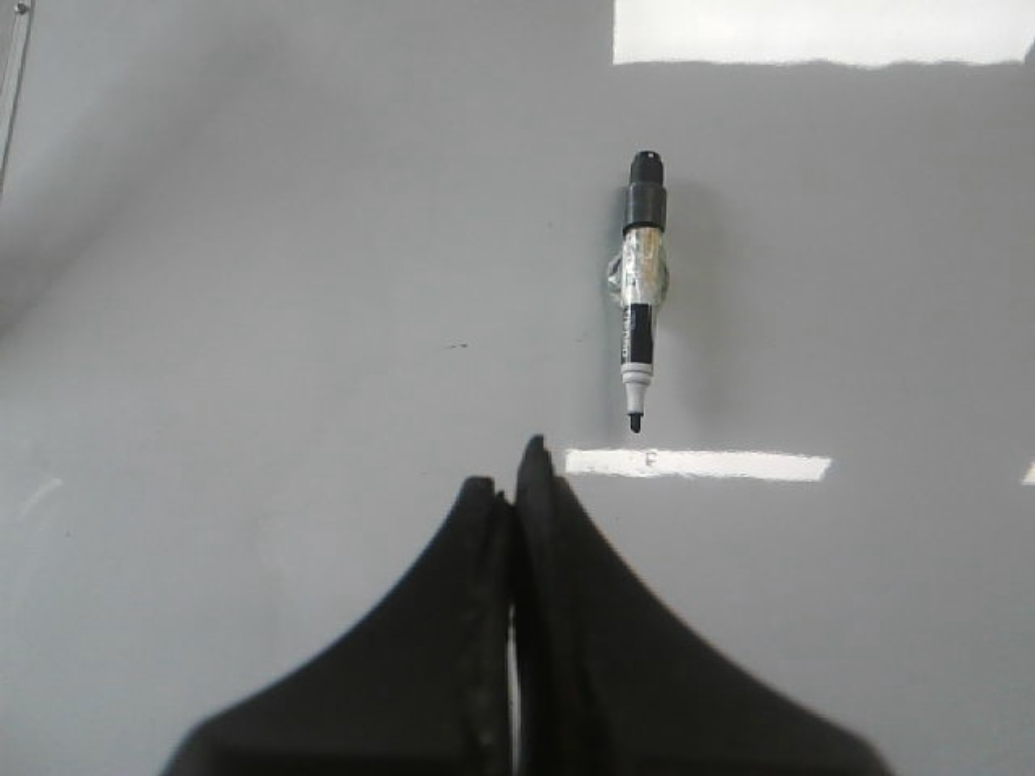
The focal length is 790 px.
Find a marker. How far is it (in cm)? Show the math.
Position in the image: (637, 274)
Edges: (637, 154), (637, 432)
Span in the image = 432 − 154 = 278 px
Physical span ≈ 13.6 cm
Depth = focal length × physical span ÷ span in the image = 790 × 13.6 ÷ 278 = 38.6 cm
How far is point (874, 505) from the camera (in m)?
0.368
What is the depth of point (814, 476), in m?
0.371
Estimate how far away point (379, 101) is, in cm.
41.0
